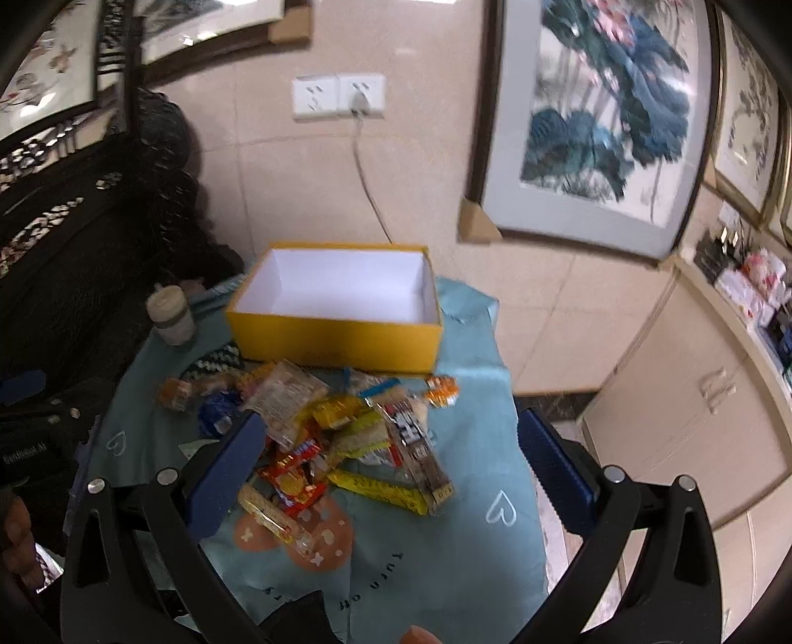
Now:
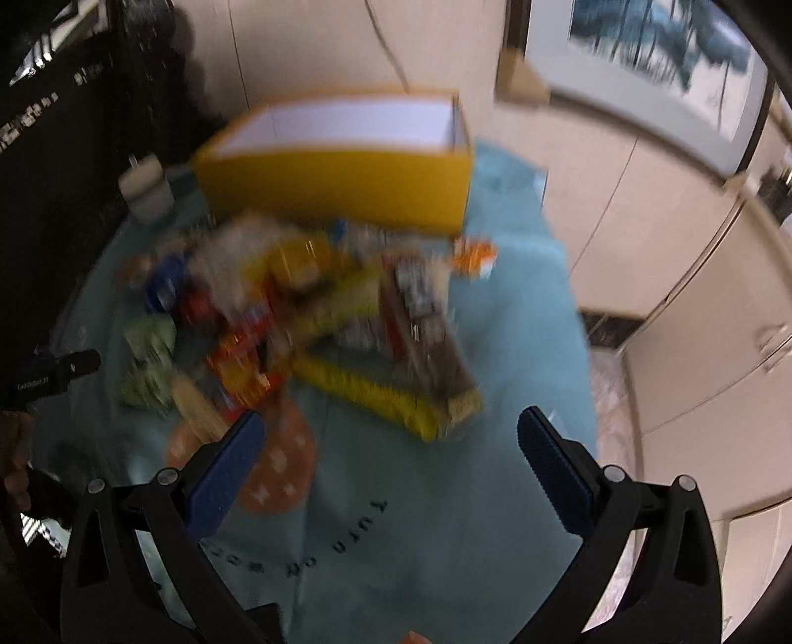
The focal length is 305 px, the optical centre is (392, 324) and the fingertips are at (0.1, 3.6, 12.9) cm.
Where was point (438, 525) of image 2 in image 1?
[436, 564]
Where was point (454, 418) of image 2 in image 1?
[438, 500]
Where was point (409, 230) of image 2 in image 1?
[395, 375]
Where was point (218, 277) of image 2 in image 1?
[270, 418]
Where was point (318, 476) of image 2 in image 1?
[355, 542]
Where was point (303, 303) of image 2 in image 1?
[336, 436]
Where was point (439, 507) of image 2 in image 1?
[435, 553]
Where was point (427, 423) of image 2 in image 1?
[421, 504]
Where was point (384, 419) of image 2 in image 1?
[394, 505]
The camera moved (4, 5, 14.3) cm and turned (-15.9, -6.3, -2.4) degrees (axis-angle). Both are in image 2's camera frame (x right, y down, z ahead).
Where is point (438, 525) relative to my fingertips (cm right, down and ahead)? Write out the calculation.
In image 1: (436, 564)
Lens distortion: too large to triangulate
Depth by eye ~ 18.5 cm
Right of the camera ~ 3.4 cm
Down from the camera ~ 14.7 cm
From the fingertips = (right, down, depth) - fingertips = (3.4, 14.7, 18.5) - (0.1, 3.6, 12.9) = (3.3, 11.1, 5.6) cm
If I closed now, would that point be between the fingertips? no
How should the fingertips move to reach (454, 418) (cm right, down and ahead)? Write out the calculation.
In image 1: (438, 500)
Lens distortion: too large to triangulate
Depth by eye ~ 21.7 cm
Right of the camera ~ 4.6 cm
Down from the camera ~ 7.0 cm
From the fingertips = (right, down, depth) - fingertips = (4.6, 7.0, 21.7) - (0.1, 3.6, 12.9) = (4.5, 3.4, 8.8) cm
If I closed now, would that point be between the fingertips? no
